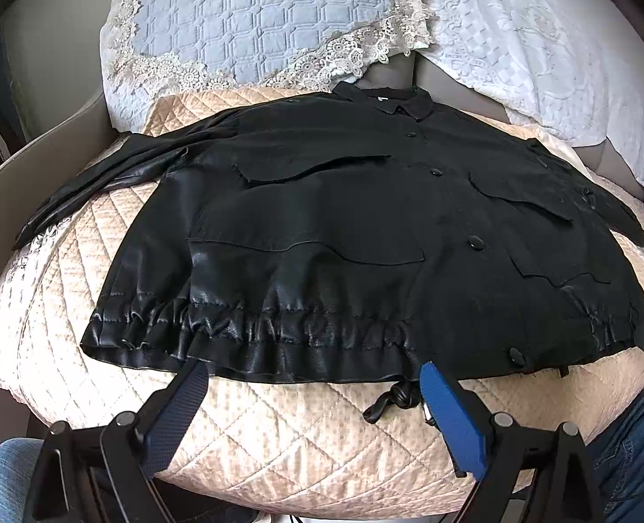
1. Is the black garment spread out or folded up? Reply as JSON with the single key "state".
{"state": "spread out"}
2. For this image, is the spot at pixel (456, 431) less than 11 centimetres away from the camera? Return a boolean.
true
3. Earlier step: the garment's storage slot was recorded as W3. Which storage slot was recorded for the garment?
Slot W3
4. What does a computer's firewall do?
It monitors network traffic and blocks connections that its rules don't allow.
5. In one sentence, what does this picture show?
A black jacket lies on a pale quilted cover, with two dark gripper arms reaching in from the bottom of the view.
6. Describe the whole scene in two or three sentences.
A shiny black jacket with buttons and chest flaps is laid out on a peach-coloured quilted cover over grey upholstered furniture. Light blue and white quilted covers, one trimmed with lace, hang at the back. Two black gripper arms, one with a bright blue pad, are in the foreground, and bits of denim show at the lower edges.
